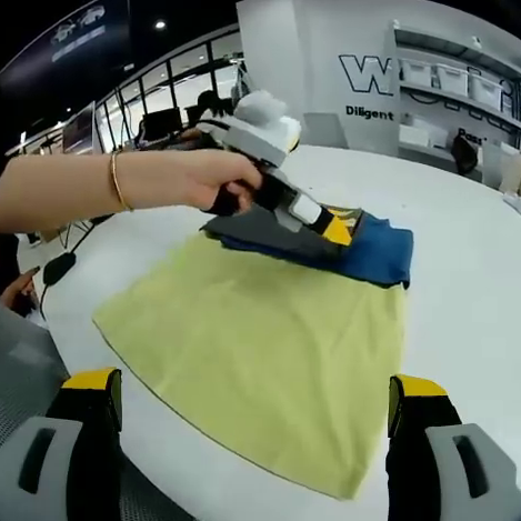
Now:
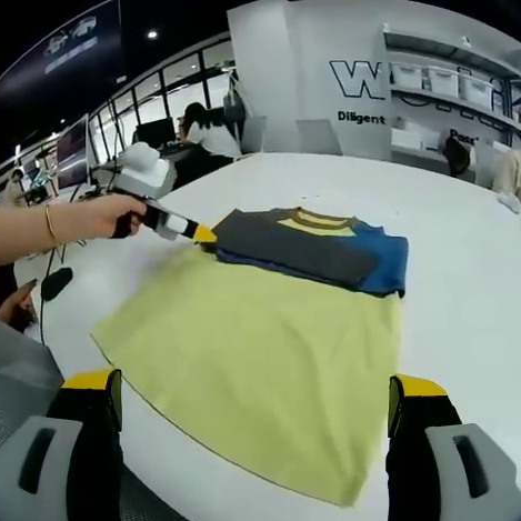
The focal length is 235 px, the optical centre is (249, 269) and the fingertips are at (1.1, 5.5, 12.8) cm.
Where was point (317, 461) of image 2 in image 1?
[318, 451]
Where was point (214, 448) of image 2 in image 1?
[216, 436]
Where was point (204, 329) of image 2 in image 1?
[209, 315]
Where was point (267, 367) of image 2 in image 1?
[270, 354]
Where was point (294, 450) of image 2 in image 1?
[296, 439]
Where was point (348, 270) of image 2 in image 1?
[353, 260]
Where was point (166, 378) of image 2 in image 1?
[168, 364]
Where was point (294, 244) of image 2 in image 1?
[300, 233]
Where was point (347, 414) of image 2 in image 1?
[348, 404]
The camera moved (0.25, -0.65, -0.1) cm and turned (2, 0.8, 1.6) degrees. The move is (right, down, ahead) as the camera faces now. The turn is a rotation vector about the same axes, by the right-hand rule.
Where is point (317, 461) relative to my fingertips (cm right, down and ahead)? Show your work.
Same point in image 1: (318, 451)
Lens distortion: too large to triangulate
Depth ≈ 13.3 cm
Right of the camera ≈ 5.4 cm
Down from the camera ≈ 15.2 cm
From the fingertips = (right, down, depth) - fingertips = (5.4, 15.2, 13.3) - (1.1, 5.5, 12.8) = (4.3, 9.7, 0.5) cm
Between the fingers? no
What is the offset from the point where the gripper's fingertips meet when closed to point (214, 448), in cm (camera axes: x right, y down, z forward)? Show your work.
Same point in image 1: (216, 436)
Lens distortion: too large to triangulate
Depth ≈ 15.5 cm
Right of the camera ≈ -2.9 cm
Down from the camera ≈ 15.2 cm
From the fingertips = (right, down, depth) - fingertips = (-2.9, 15.2, 15.5) - (1.1, 5.5, 12.8) = (-4.0, 9.7, 2.7) cm
Between the fingers? no
